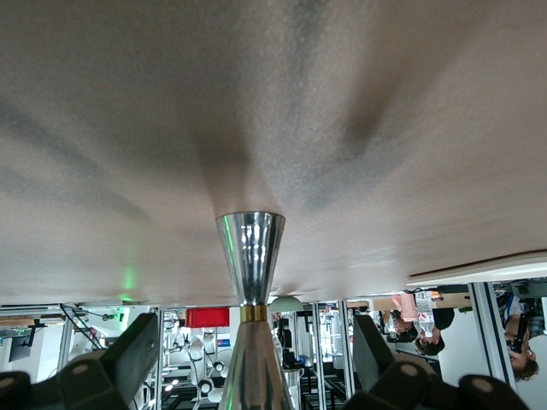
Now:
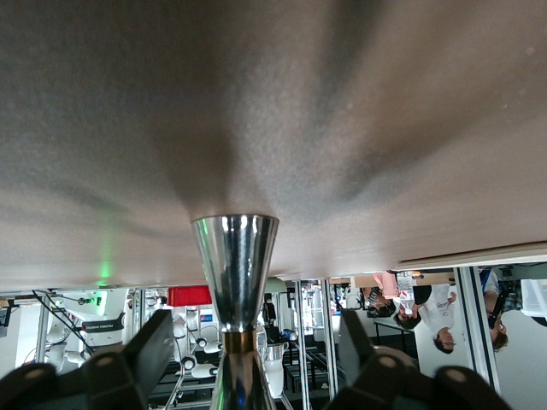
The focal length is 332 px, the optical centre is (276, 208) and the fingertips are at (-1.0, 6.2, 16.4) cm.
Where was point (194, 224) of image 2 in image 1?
[218, 220]
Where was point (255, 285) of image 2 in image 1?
[266, 267]
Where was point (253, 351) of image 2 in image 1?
[265, 322]
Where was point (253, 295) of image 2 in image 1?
[264, 275]
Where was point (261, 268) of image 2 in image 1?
[271, 254]
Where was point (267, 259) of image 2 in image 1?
[276, 248]
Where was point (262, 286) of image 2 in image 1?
[272, 270]
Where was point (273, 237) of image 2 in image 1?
[281, 230]
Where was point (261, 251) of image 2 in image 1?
[271, 241]
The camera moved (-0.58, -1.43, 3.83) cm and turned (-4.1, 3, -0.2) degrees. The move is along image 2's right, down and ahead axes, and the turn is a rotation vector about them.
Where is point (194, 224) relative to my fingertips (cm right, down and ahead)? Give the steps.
Same point in image 1: (218, 220)
Lens distortion: small
Corrected for the turn = (218, 220) rotated by (4.1, -3, 0.2) degrees = (200, 196)
Parallax in y = 196 − 224 = -28 px
Pixels from centre = 196 − 208 = -12 px
Depth = (focal length × move down − pixels from centre × move ahead) / parallax = (332 × (-1.43) − (-12) × 3.83) / (-28) = (-474.76 − (-45.96)) / (-28) = -428.8 / (-28) = 15.3 cm
Right of the camera = (x − centre x) × depth / focal length = (194 − 276) × 15.3 / 332 = -3.8 cm
Down from the camera = (y − centre y) × depth / focal length = (224 − 208) × 15.3 / 332 = 0.7 cm
Offset = (right, down, depth) − fingertips = (-3.8, 0.7, 15.3) − (-1.0, 6.2, 16.4) = (-2.8, -5.5, -1.1) cm
Would closing now pinch that exact spot? no
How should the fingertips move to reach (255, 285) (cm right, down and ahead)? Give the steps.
Same point in image 1: (266, 267)
Lens distortion: small
Corrected for the turn = (266, 267) rotated by (4.1, -3, 0.2) degrees = (249, 243)
Parallax in y = 243 − 285 = -42 px
Pixels from centre = 243 − 208 = 35 px
Depth = (focal length × move down − pixels from centre × move ahead) / parallax = (332 × (-1.43) − 35 × 3.83) / (-42) = (-474.76 − 134.05) / (-42) = -608.81 / (-42) = 14.5 cm
Right of the camera = (x − centre x) × depth / focal length = (255 − 276) × 14.5 / 332 = -0.9 cm
Down from the camera = (y − centre y) × depth / focal length = (285 − 208) × 14.5 / 332 = 3.4 cm
Offset = (right, down, depth) − fingertips = (-0.9, 3.4, 14.5) − (-1.0, 6.2, 16.4) = (0.1, -2.8, -1.9) cm
Would closing now pinch that exact spot? no
